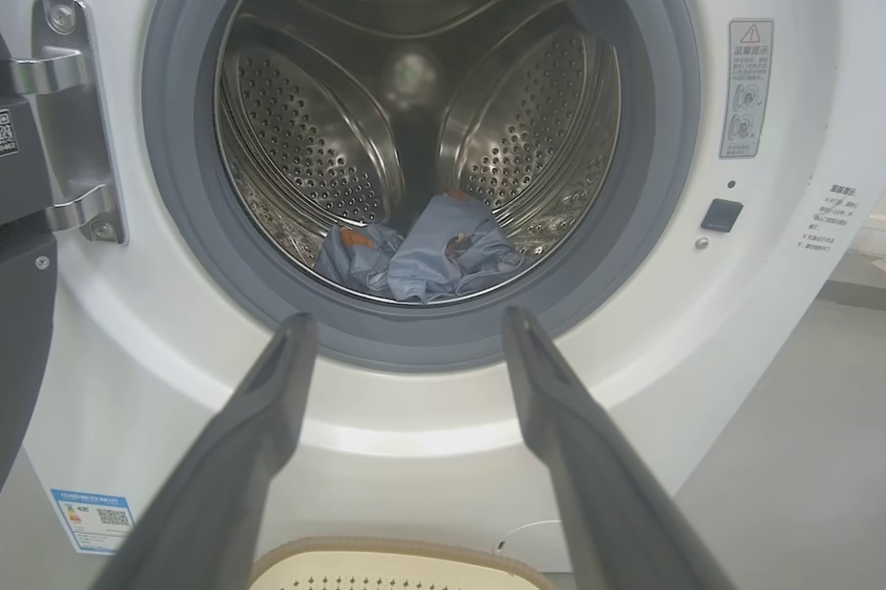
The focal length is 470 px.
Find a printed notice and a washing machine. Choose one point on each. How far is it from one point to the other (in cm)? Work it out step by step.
Printed notice: at (751, 33), depth: about 25.7 cm
Washing machine: at (657, 74), depth: about 26.4 cm
Gap across the image: about 5.6 cm
Depth gap = 26.4 - 25.7 = 0.7 cm
Total distance = sqrt(gap across the image^2 + depth gap^2) = sqrt(5.6^2 + 0.7^2) = 5.6 cm
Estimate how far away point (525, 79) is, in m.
0.593
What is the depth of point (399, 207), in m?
0.664
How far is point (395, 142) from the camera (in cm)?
63.0
